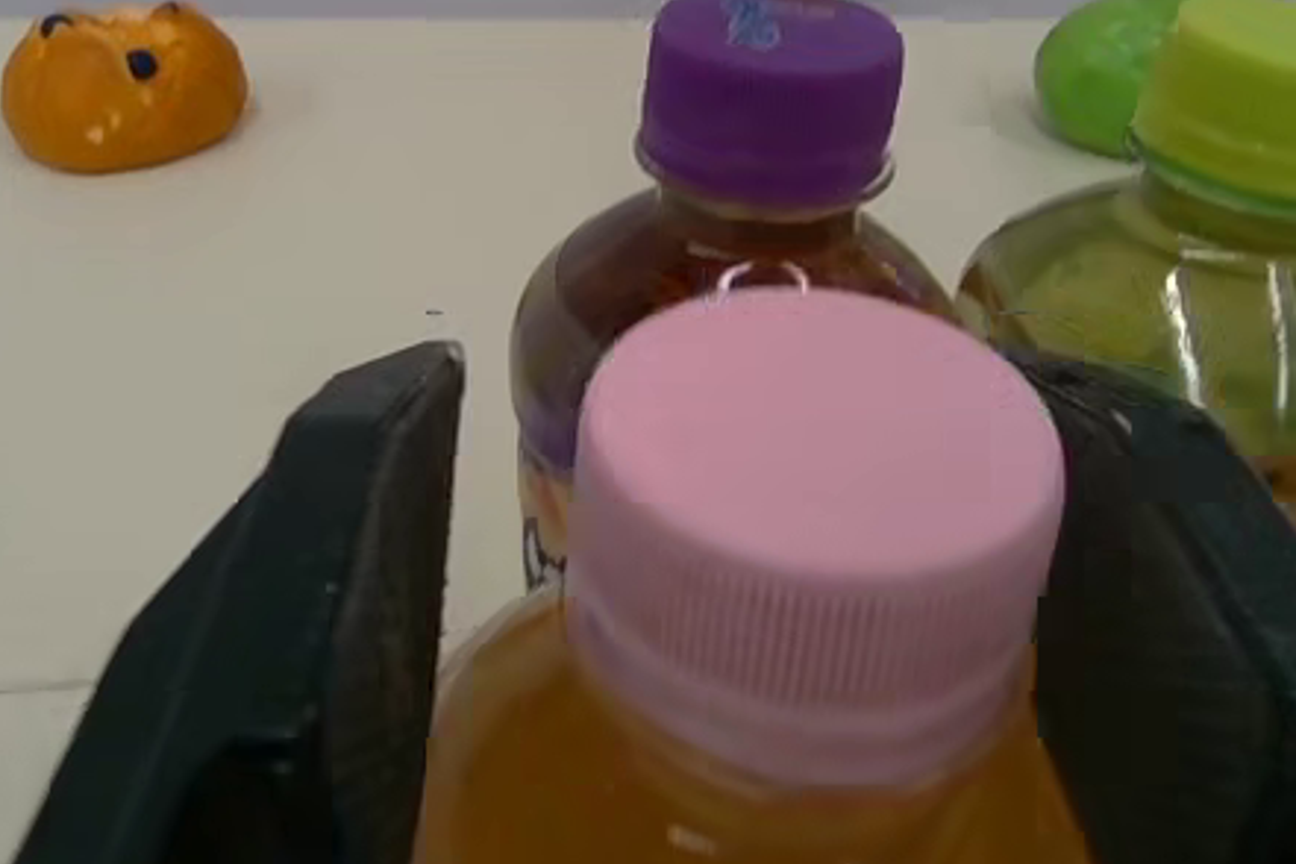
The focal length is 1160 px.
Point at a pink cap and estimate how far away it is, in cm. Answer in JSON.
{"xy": [821, 480], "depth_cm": 6.5}
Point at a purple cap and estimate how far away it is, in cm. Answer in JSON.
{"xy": [774, 83], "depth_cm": 11.7}
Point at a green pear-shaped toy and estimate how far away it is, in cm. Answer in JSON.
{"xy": [1094, 60], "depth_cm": 45.8}
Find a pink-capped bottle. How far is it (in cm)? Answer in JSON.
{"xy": [742, 744], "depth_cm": 6.5}
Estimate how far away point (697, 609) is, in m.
0.063
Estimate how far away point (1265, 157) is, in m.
0.129
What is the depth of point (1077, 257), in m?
0.149
